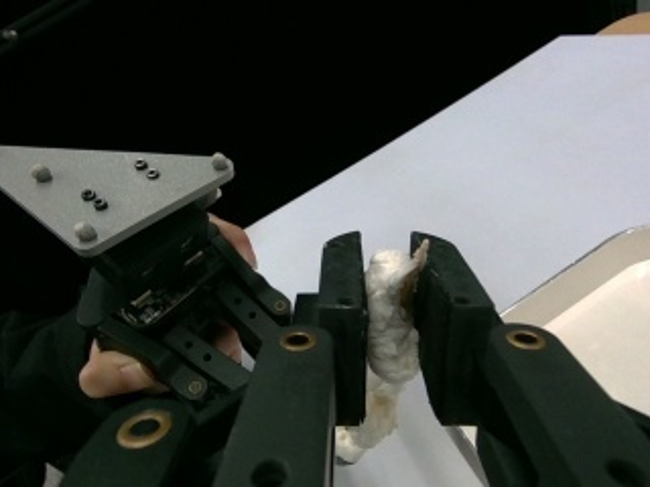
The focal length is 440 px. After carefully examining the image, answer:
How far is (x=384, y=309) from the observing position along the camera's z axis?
9.3cm

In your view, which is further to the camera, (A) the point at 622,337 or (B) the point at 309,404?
(A) the point at 622,337

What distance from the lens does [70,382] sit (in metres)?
0.296

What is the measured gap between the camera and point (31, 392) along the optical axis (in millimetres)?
311

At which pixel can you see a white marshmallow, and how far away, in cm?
(386, 305), 9.3 cm

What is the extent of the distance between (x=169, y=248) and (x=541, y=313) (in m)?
0.179

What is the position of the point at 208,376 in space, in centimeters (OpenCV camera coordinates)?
(-4.6, 5.3, 17.8)

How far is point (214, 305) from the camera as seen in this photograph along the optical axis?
0.657ft

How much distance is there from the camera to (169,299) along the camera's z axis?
0.618 ft

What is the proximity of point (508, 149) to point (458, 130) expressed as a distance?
91mm

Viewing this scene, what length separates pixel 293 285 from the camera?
1.229 feet

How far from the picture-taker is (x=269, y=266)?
1.387ft

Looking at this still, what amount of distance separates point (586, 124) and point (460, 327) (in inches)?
13.95

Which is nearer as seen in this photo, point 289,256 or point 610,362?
point 610,362

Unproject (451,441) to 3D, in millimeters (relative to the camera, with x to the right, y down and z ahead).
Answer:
(58, 91, 199)

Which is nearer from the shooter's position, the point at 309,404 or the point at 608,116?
the point at 309,404

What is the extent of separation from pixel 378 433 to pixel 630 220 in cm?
20.6

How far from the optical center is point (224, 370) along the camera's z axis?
0.179m
